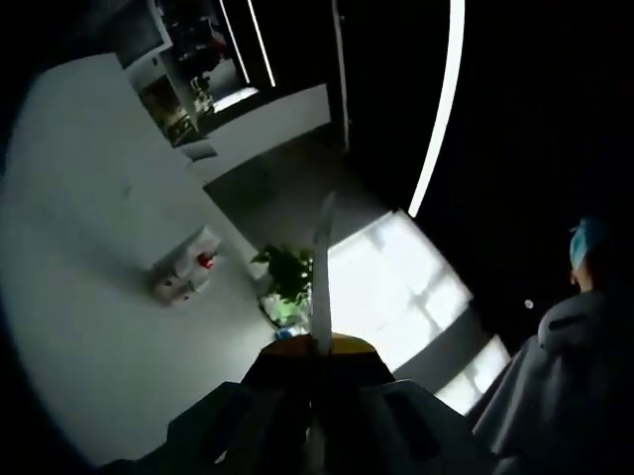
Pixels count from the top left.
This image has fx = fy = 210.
Nearer to camera: the spot at pixel (404, 270), or the spot at pixel (197, 360)?
A: the spot at pixel (404, 270) B: the spot at pixel (197, 360)

B: the spot at pixel (197, 360)

Tell me the distance from the camera to the spot at pixel (292, 91).
A: 5.78 m B: 1.54 m C: 2.40 m D: 3.72 m

C: 2.40 m

What is the depth value of the spot at pixel (414, 337)?
A: 6.40 m B: 2.17 m C: 3.72 m

B: 2.17 m

Are the camera and the spot at pixel (207, 122) less than 5 m apart?
A: Yes B: No

A: Yes

